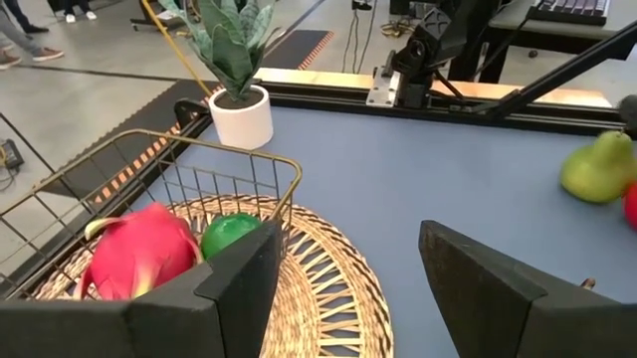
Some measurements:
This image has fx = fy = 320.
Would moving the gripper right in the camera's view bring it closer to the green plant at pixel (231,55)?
no
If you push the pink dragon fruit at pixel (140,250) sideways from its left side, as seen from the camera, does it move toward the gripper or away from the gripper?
toward the gripper
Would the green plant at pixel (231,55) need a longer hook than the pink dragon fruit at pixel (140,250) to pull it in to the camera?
yes
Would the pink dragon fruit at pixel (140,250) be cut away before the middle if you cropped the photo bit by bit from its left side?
yes
